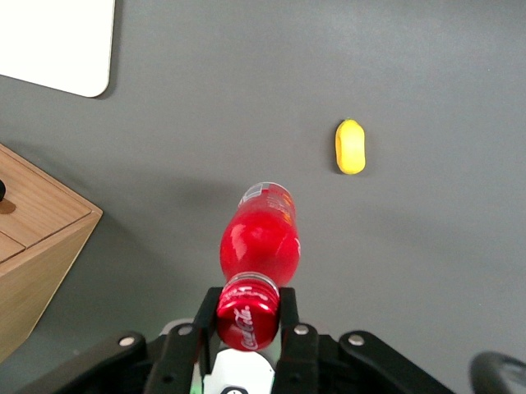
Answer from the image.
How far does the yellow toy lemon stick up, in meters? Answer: 0.048 m
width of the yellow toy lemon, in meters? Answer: 0.043 m
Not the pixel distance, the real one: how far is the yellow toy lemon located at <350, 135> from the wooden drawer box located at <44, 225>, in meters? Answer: 0.475 m
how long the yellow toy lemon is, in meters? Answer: 0.085 m
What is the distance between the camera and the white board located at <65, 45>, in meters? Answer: 0.490 m
